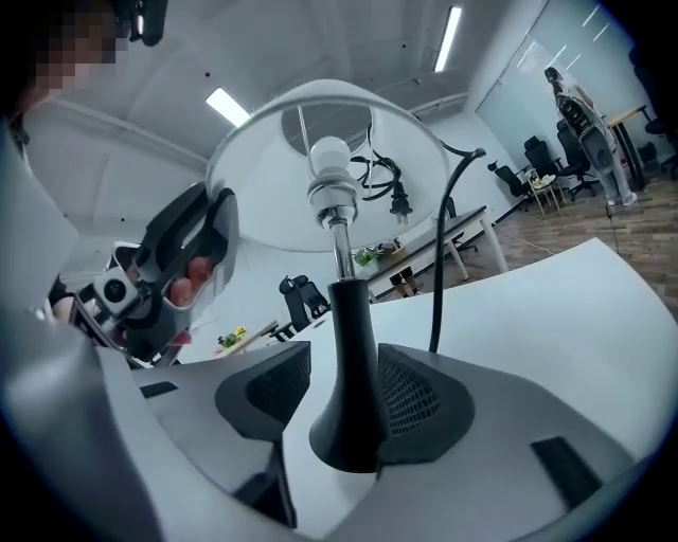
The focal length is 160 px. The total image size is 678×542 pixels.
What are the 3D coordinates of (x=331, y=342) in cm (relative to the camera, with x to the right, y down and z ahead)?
(-2.7, 21.4, 42.2)

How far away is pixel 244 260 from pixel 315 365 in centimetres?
419.5

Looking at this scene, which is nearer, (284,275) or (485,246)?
(485,246)

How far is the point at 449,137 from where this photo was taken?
8.490 ft

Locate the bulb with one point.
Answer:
[331,170]

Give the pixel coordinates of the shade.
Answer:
[255,192]

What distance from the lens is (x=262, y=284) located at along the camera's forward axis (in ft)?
11.94

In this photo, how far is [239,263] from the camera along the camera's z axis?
12.396ft

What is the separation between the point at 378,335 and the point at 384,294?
289.1cm

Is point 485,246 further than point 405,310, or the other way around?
point 485,246

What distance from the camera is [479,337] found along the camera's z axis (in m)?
0.15

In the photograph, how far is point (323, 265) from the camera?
10.864 ft

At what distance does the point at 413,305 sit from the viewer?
35.5 cm

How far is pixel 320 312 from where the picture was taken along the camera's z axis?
8.691 feet

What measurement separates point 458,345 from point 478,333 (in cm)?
3.1

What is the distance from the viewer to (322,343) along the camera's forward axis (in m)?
0.45

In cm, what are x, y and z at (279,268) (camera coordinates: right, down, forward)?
(-141.1, 5.8, 352.9)

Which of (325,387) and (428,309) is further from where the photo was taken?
(428,309)

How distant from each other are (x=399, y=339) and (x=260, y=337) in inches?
78.23
